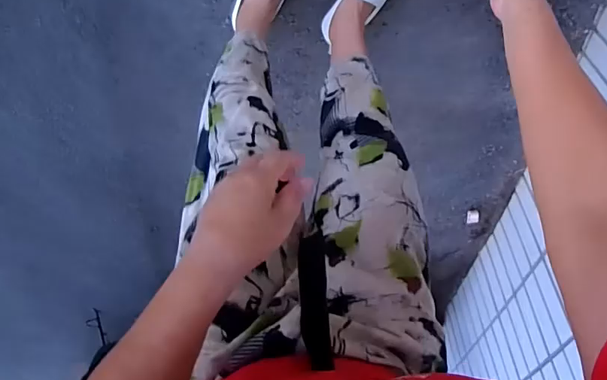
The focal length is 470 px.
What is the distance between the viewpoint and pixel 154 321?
32.9 centimetres

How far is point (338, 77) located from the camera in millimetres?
759

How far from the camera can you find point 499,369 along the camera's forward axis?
4.649 feet

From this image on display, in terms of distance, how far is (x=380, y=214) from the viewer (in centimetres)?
59.4

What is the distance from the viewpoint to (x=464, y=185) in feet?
4.20

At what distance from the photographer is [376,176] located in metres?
0.62

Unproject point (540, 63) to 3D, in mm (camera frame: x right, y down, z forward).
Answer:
(193, -103, 337)

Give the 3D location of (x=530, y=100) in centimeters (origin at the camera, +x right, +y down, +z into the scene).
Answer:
(18.1, -6.9, 33.7)

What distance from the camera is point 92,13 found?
36.65 inches

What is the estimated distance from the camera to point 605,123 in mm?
286

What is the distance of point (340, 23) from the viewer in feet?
2.65

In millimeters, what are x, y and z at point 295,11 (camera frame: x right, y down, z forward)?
(-28, -355, 897)
